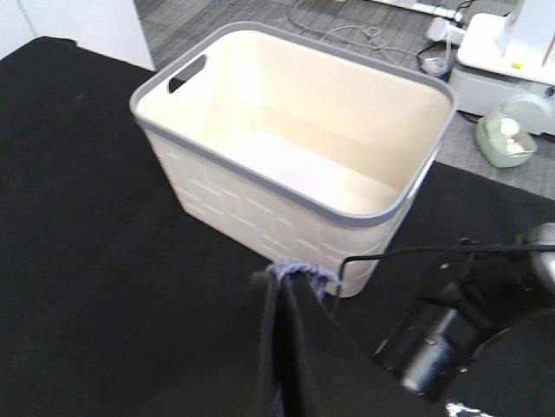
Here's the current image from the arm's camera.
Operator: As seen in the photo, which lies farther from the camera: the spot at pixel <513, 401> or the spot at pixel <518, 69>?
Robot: The spot at pixel <518, 69>.
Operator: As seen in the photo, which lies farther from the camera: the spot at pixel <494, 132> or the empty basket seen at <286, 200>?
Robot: The spot at pixel <494, 132>.
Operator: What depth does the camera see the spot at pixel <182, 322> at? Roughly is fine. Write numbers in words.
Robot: Fifty-six centimetres.
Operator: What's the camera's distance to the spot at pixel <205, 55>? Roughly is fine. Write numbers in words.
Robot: Sixty-three centimetres.
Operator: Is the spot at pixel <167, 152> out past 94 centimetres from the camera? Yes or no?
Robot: No.
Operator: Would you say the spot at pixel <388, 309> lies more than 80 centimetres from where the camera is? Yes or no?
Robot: No.
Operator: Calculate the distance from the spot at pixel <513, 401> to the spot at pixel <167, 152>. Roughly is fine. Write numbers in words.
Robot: Fifty centimetres.
